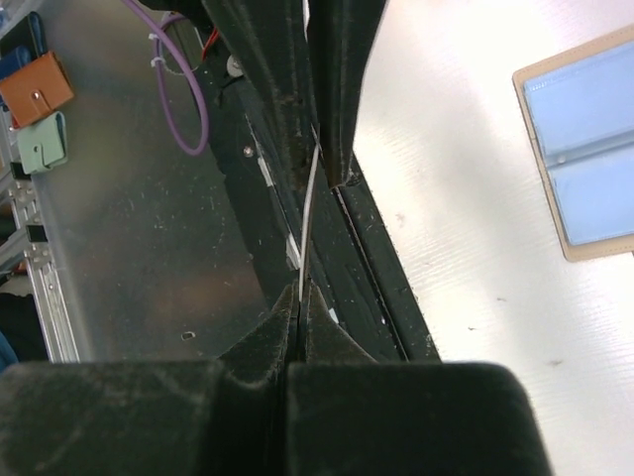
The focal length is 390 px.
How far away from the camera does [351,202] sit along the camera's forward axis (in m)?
0.39

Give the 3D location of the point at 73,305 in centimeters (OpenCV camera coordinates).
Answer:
(-39.4, 10.5, 61.7)

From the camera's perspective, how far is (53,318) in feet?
2.08

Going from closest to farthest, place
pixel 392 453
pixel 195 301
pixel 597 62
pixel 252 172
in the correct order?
pixel 392 453
pixel 597 62
pixel 252 172
pixel 195 301

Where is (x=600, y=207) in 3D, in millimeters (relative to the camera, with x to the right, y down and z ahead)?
(210, -24, 288)

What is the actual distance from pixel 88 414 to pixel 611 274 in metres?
0.35

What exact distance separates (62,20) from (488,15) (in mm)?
636

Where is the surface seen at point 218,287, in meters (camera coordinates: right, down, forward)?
(-0.123, 0.057, 0.471)

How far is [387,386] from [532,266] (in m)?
0.33

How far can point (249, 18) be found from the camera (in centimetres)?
9.0

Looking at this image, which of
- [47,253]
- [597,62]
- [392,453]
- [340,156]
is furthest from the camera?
[47,253]

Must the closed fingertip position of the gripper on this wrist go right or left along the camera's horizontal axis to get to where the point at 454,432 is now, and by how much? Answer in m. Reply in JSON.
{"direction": "right", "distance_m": 0.017}

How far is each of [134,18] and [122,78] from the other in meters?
0.08

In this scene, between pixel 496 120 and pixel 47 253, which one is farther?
pixel 47 253

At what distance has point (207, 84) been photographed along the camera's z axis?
0.47 metres

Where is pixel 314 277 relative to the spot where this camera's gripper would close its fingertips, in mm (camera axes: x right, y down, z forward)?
(1, 19, 261)

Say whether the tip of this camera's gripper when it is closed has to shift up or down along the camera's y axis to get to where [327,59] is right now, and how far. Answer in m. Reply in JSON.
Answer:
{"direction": "up", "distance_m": 0.068}

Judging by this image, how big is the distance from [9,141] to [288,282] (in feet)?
2.03

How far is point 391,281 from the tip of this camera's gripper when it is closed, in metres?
0.23

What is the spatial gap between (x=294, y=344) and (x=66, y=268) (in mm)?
668

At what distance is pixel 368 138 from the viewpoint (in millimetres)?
377

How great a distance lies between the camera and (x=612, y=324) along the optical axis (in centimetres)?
28.9

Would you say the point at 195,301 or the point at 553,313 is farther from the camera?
the point at 195,301

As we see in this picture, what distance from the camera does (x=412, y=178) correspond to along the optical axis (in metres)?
0.36

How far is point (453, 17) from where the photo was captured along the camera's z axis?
13.23 inches

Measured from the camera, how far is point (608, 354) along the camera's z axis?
290 mm

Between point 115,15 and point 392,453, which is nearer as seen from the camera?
point 392,453
